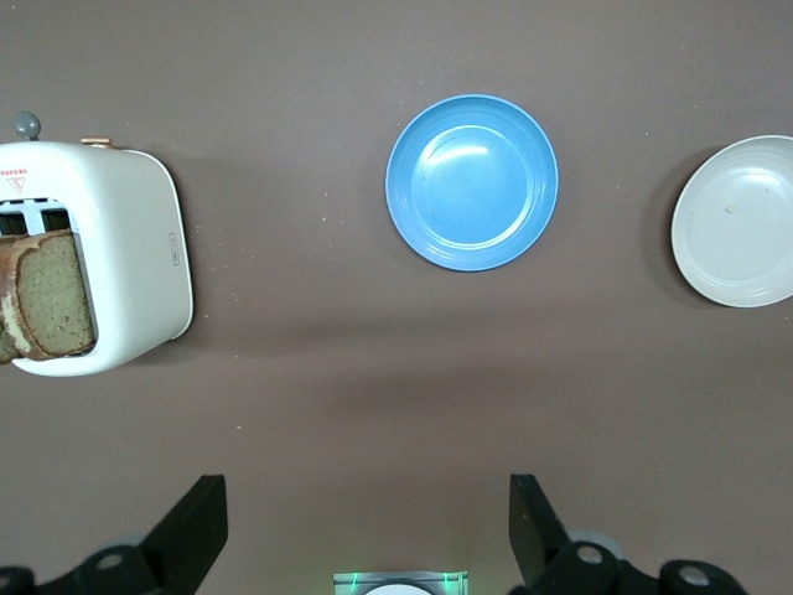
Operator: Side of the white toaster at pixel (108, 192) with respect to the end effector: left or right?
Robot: left
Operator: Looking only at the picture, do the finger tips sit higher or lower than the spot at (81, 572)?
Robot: higher
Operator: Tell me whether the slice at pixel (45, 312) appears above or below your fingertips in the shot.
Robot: above
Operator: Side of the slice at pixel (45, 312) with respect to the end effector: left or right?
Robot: left
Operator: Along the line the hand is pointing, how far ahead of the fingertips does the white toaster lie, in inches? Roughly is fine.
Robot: 12
